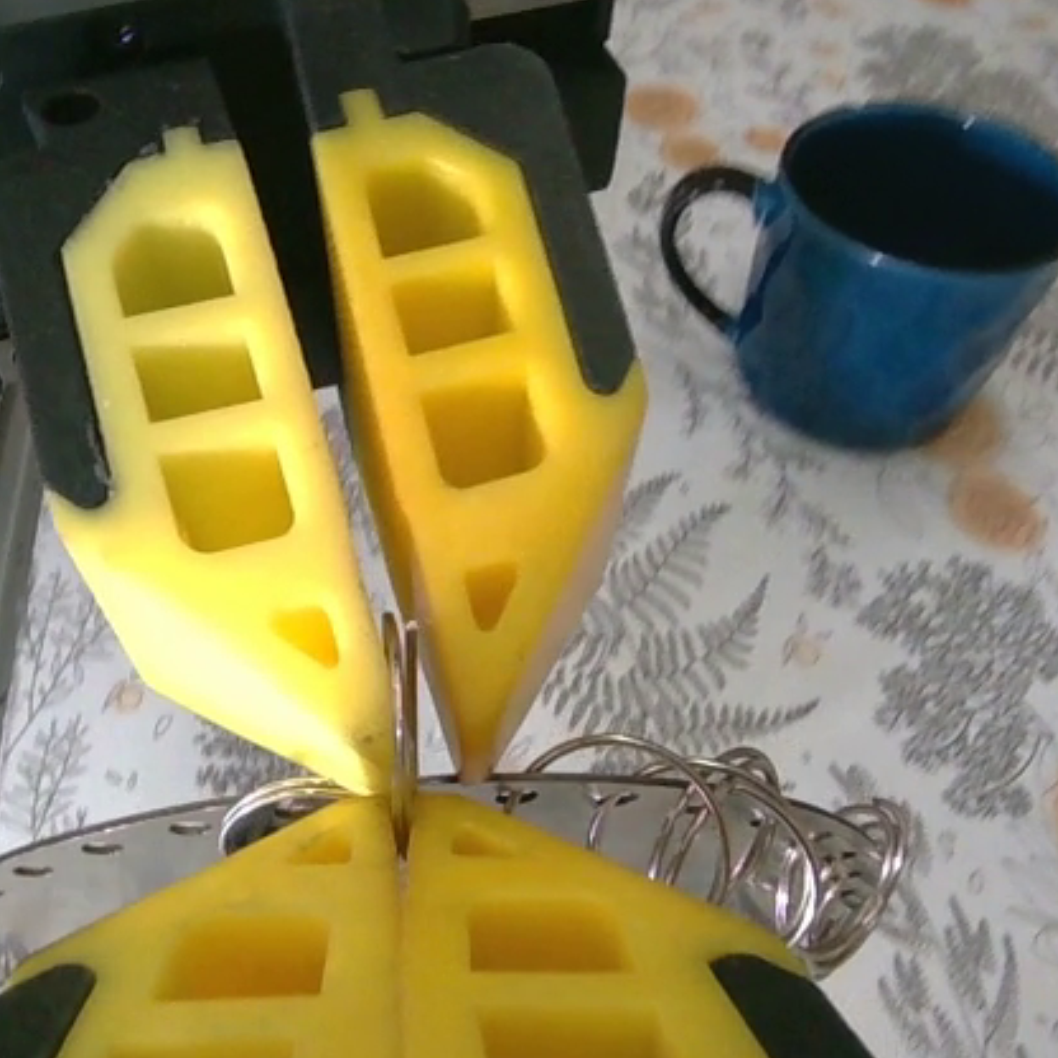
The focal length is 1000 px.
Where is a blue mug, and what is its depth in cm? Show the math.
Location: (919, 227)
Opposite edges: (753, 395), (948, 109)
Size in pixels = √((948 - 753)² + (395 - 109)²) = 346 px
Actual size ≈ 11.1 cm
Depth = focal length × actual size / size in pixels = 1000 × 11.1 / 346 = 32.1 cm
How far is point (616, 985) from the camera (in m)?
0.06
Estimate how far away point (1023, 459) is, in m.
0.34
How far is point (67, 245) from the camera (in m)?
0.10
